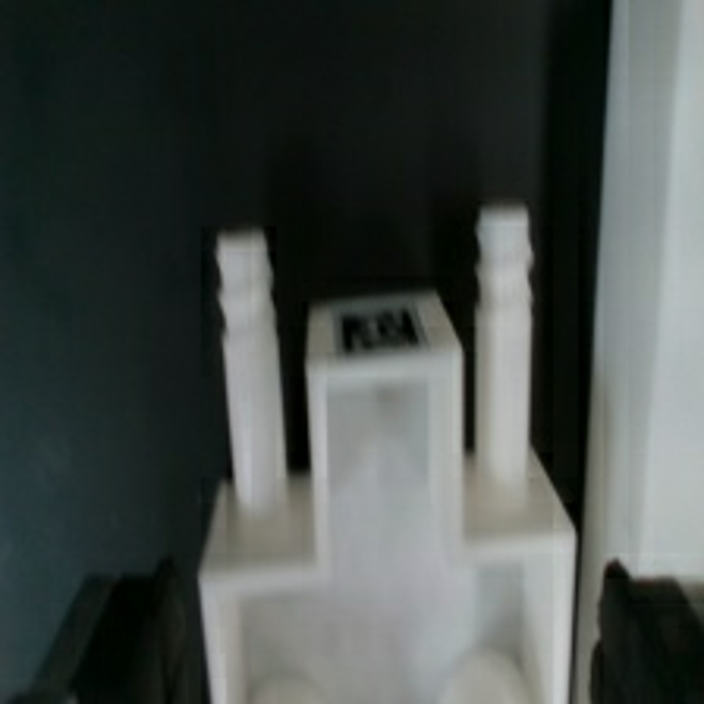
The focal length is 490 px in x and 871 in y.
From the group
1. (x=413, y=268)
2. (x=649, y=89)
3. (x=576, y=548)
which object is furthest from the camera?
(x=576, y=548)

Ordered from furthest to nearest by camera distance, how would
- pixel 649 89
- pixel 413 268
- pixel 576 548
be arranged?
1. pixel 576 548
2. pixel 413 268
3. pixel 649 89

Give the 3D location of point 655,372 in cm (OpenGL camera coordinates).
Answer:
(7.7, -0.4, -12.9)

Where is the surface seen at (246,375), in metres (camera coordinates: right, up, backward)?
(-0.030, -0.005, -0.136)

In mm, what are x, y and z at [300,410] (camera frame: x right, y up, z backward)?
(-18, -11, -157)

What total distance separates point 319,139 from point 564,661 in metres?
0.11

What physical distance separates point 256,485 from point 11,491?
82 mm

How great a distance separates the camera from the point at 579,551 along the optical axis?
171 mm

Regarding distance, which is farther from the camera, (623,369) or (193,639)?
(193,639)

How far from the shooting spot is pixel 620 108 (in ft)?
0.45

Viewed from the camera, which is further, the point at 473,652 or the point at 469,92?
the point at 473,652

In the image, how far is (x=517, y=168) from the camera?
148 millimetres

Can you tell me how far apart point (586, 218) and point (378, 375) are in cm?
7.2

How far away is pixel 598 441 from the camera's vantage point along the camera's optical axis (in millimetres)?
157

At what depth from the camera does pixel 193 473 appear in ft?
0.52

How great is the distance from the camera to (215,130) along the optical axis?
0.14 m

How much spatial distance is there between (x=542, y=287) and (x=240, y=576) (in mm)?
102

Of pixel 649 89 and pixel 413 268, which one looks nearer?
pixel 649 89

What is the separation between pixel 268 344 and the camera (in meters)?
0.14

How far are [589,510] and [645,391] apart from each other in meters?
0.04

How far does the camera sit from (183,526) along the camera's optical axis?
162 millimetres

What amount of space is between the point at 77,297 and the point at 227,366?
0.05 m

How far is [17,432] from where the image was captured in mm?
154
